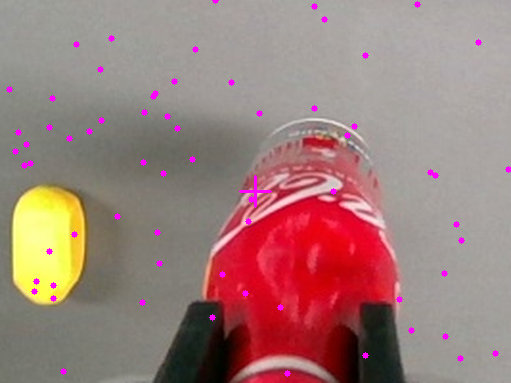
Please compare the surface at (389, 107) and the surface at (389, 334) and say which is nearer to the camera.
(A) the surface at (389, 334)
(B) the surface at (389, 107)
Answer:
A
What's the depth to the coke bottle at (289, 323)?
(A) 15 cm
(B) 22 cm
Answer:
A
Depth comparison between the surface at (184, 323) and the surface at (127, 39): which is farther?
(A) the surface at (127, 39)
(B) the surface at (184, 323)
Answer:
A
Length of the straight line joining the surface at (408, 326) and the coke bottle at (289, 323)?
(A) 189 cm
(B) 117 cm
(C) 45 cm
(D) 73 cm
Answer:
C
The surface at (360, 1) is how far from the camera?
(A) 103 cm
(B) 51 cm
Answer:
B
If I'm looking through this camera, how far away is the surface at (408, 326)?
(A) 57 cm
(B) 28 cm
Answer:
A
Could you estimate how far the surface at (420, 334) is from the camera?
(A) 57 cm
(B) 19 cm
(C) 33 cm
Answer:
A
